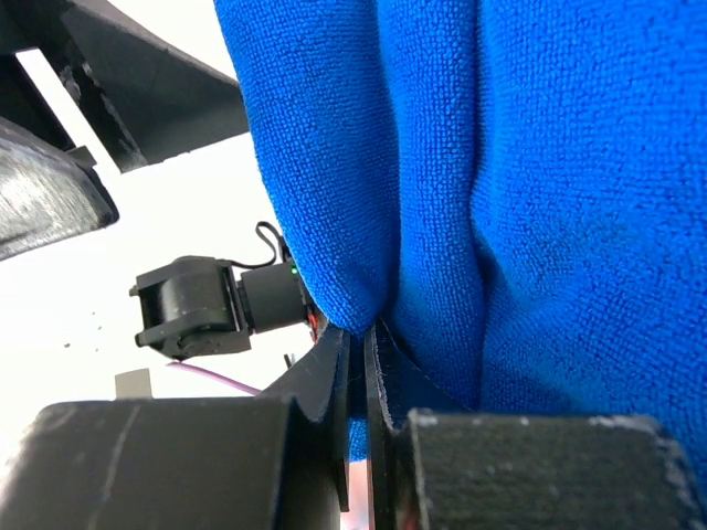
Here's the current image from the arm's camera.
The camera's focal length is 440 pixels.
Question: What's the camera depth reading for point (x=285, y=318)?
Answer: around 16 inches

Question: Estimate the distance between the camera and the blue towel at (x=530, y=199).
Answer: around 3 inches

Question: Give me the direct distance from point (x=502, y=384) to the blue towel at (x=530, y=199).
Answer: around 2 inches

